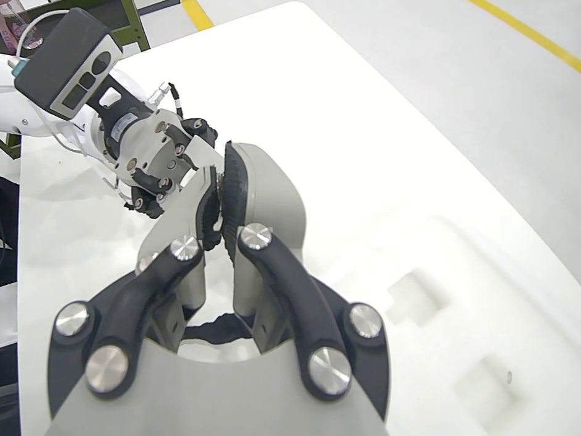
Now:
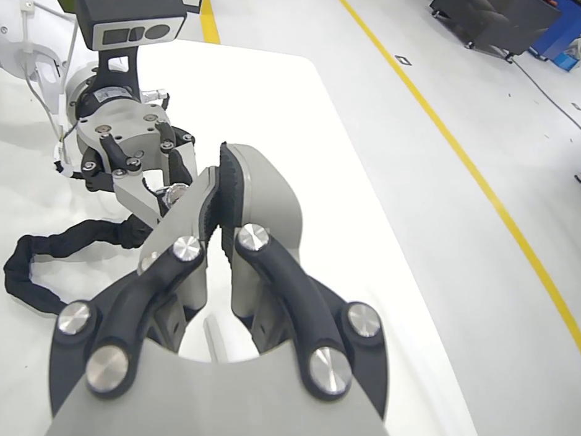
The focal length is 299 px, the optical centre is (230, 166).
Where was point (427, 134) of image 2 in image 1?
[462, 16]
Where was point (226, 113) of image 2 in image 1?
[234, 94]
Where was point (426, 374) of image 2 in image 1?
[535, 280]
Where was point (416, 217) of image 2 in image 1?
[481, 110]
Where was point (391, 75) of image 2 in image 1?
out of view
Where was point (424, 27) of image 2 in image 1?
out of view
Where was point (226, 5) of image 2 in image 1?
out of view
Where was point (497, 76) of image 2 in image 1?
out of view
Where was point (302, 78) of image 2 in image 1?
[297, 24]
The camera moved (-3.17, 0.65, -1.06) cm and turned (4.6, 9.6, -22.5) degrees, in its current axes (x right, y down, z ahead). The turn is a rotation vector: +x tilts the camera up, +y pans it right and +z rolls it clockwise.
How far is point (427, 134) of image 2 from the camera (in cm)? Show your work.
In image 1: (462, 16)
Lens distortion: too large to triangulate
Depth ≈ 178.4 cm
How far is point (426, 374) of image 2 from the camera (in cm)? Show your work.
In image 1: (535, 280)
Lens distortion: too large to triangulate
Depth ≈ 33.2 cm
